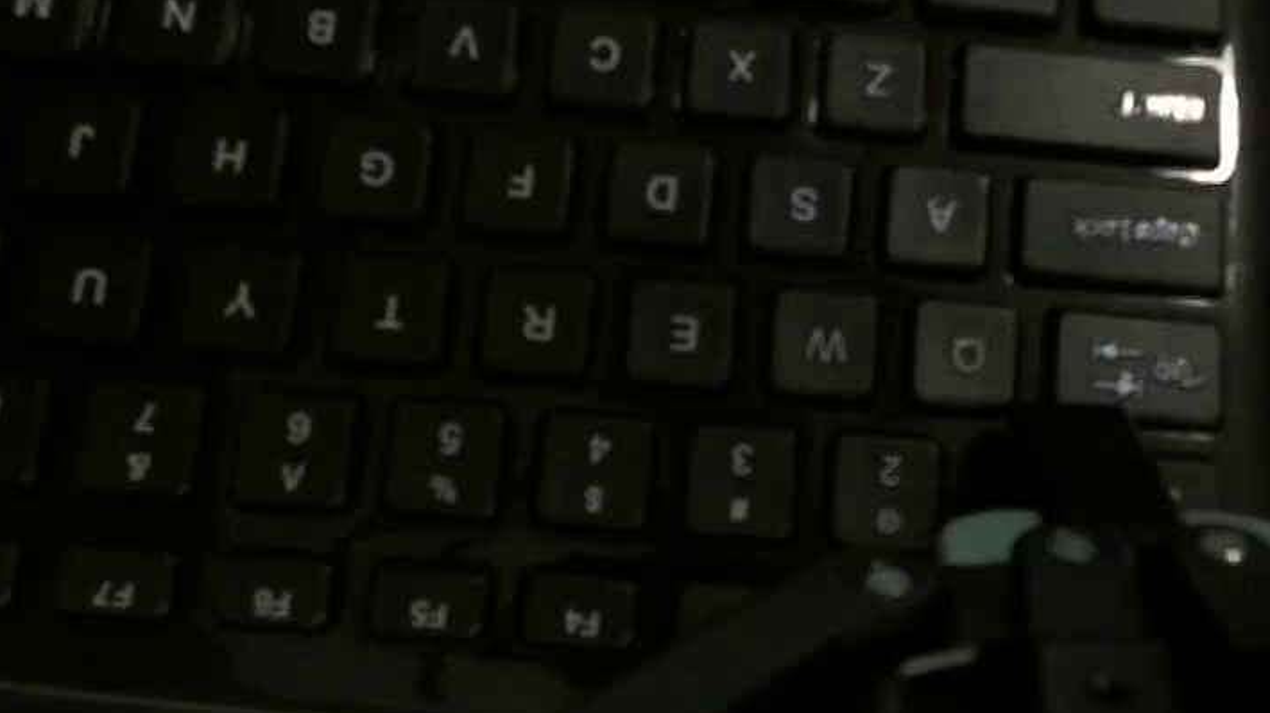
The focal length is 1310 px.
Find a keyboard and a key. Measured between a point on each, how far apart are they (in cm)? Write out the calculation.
Keyboard: at (411, 192), depth: about 17.4 cm
Key: at (140, 420), depth: about 16.6 cm
Offset in the image plane: about 4.3 cm
Depth offset = 17.4 - 16.6 = 0.8 cm
Distance = sqrt(offset in the image plane^2 + depth offset^2) = sqrt(4.3^2 + 0.8^2) = 4.4 cm
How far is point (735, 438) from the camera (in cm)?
17.1
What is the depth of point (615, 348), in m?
0.174
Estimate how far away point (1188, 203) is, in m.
0.182
